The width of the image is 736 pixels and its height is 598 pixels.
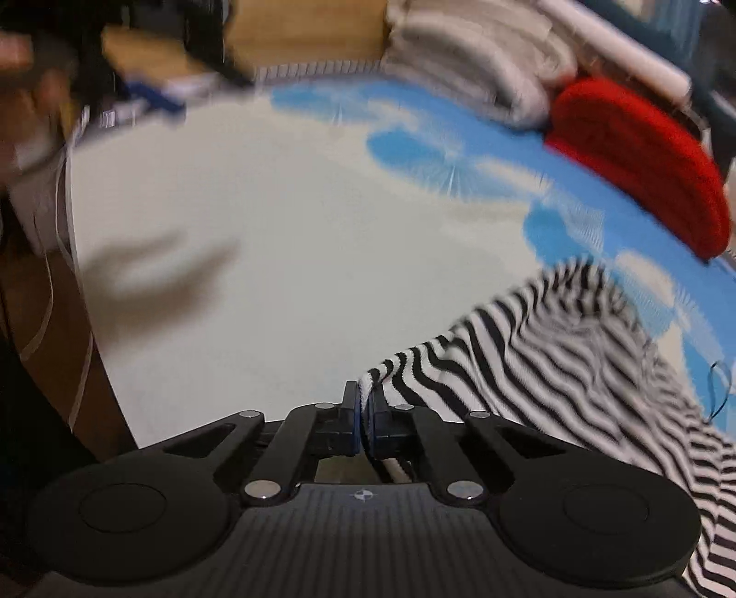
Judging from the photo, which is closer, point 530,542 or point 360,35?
point 530,542

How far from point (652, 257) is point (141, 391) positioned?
0.74 meters

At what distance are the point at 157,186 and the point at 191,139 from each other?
6.04 inches

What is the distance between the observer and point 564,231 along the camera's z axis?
0.42 meters

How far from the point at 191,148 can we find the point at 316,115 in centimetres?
24.6

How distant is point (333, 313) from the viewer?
26.4 centimetres

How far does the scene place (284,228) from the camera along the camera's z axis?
324mm

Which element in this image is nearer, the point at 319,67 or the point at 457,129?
the point at 457,129

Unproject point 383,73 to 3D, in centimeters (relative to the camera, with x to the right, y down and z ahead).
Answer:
(4.9, -75.6, 89.3)

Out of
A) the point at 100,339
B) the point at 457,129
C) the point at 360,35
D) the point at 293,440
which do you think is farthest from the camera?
the point at 360,35

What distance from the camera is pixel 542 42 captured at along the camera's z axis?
1.913ft

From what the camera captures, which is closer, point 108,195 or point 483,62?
point 108,195

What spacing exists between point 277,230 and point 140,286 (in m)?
0.14

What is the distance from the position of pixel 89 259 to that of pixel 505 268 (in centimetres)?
42.3

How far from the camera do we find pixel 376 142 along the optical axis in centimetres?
49.9

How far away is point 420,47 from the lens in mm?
772

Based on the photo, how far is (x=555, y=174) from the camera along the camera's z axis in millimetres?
591

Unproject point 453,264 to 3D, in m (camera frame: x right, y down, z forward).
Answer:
(0.082, -0.046, 0.322)

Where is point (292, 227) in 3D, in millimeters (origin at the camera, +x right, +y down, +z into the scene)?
(-75, -85, 328)

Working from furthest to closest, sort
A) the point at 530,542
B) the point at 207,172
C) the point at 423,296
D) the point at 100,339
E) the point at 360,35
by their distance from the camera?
the point at 360,35, the point at 207,172, the point at 423,296, the point at 100,339, the point at 530,542

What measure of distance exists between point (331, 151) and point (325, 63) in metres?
0.67

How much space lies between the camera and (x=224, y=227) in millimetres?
311

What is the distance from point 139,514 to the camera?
0.137ft
